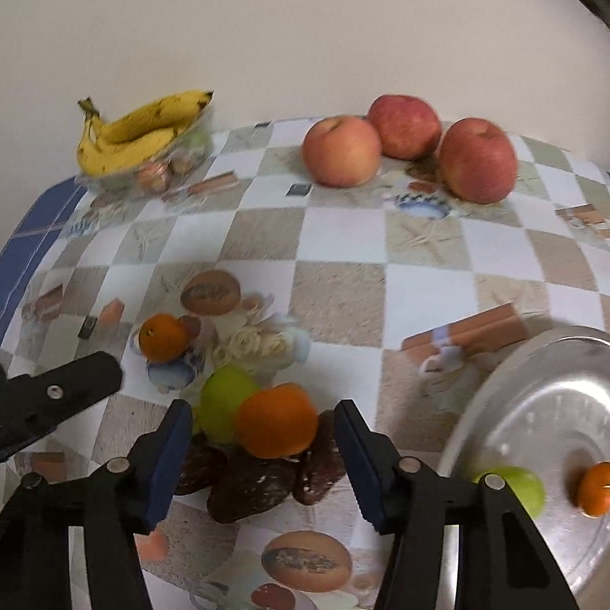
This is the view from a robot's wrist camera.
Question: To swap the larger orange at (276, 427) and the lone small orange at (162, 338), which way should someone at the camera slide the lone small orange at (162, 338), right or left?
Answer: Right

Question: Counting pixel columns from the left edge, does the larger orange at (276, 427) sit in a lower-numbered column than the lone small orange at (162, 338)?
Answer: No

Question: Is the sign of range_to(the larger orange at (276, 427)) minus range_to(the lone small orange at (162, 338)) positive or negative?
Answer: Negative

